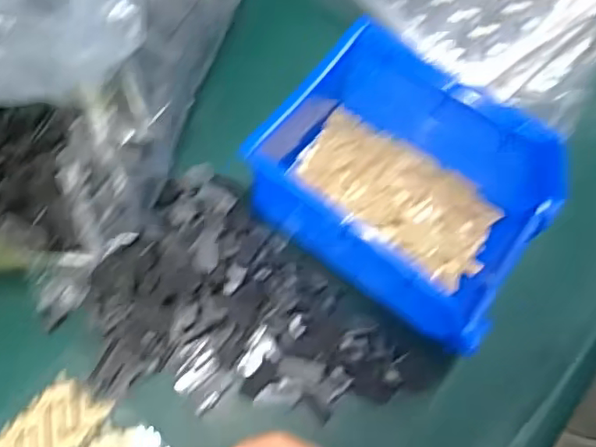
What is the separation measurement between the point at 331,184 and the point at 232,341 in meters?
0.11

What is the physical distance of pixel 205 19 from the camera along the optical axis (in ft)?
1.07

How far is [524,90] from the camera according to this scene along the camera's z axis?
40.2 centimetres

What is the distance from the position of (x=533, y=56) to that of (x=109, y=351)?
0.32 m

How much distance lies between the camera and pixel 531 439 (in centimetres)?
31.1

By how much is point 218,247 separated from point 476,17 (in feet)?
0.77

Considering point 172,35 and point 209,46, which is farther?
point 209,46

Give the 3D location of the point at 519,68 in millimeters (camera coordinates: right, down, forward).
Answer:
(141, -101, 399)

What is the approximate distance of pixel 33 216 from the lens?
287mm

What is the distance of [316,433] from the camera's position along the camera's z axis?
31.2 centimetres

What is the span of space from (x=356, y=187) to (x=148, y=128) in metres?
0.13

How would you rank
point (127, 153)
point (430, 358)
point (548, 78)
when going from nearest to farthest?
1. point (127, 153)
2. point (430, 358)
3. point (548, 78)

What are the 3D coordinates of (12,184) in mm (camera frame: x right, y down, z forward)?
(-143, -19, 284)

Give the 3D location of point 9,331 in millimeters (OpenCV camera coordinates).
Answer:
(-147, 55, 295)

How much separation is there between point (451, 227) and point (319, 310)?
0.09 meters

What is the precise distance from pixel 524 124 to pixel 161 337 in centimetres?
21.2

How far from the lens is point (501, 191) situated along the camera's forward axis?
0.35 m

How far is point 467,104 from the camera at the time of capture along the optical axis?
1.087ft

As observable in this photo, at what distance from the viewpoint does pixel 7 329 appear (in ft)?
0.97

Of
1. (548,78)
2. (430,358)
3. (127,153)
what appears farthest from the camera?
(548,78)

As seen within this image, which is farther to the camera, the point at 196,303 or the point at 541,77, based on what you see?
the point at 541,77

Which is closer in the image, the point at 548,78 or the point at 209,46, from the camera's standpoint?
the point at 209,46

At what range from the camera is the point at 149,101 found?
0.903ft
